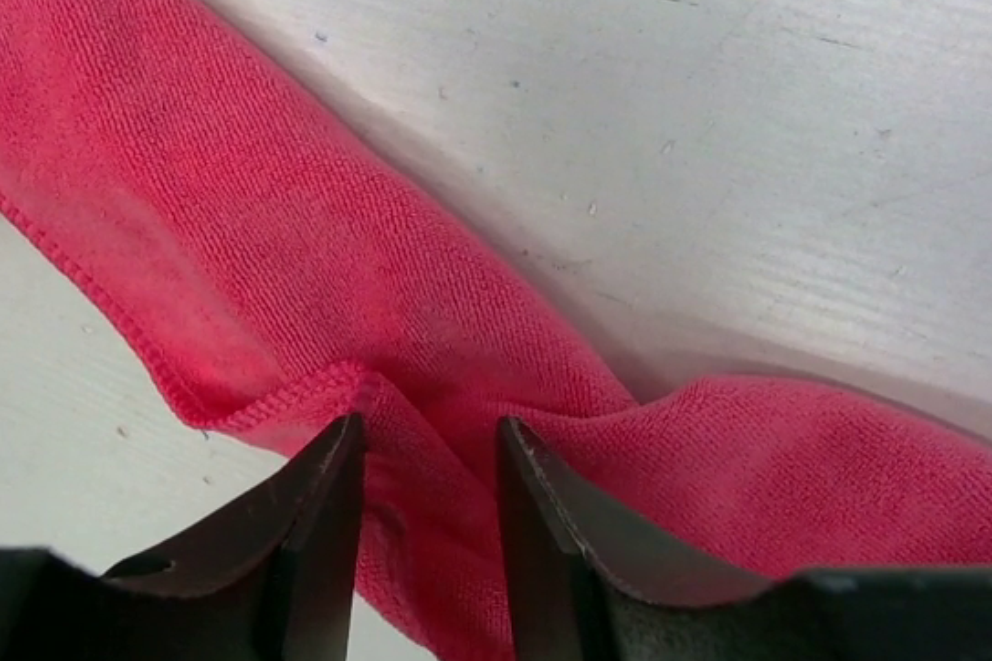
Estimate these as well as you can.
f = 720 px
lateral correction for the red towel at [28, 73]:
Left
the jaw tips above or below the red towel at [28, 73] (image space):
Below
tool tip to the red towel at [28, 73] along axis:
5.9 centimeters
